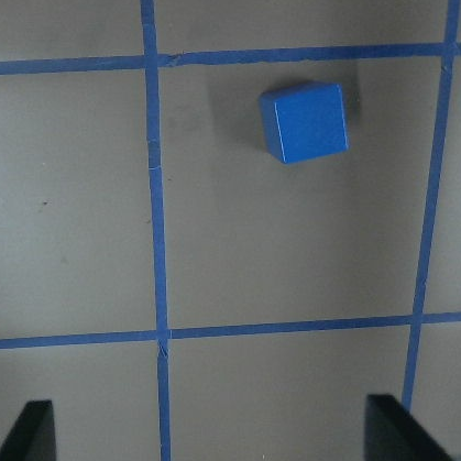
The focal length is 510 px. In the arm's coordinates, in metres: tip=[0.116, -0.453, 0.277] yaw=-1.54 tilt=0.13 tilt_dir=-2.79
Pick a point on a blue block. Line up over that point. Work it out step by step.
Blue block: at (304, 114)
Where the gripper would land: (168, 215)
Error right in the image ≈ 0.097 m
Error up in the image ≈ 0.082 m
Image right, in the arm's axes = (cos(yaw), sin(yaw)) = (cos(-1.54), sin(-1.54)) = (0.031, -1.000)
Image up, in the arm's axes = (-sin(yaw), cos(yaw)) = (1.000, 0.031)
Move = error right · image right + error up · image up = 0.097 · (0.031, -1.000) + 0.082 · (1.000, 0.031) = (0.085, -0.094) m
Goal = tip + move = (0.116, -0.453) + (0.085, -0.094) = (0.201, -0.547) m
Distance to move = √(0.085² + (-0.094)²) = 0.127 m
Lined up before the move (within 0.02 m)? 0.127 ≥ 0.02, so no
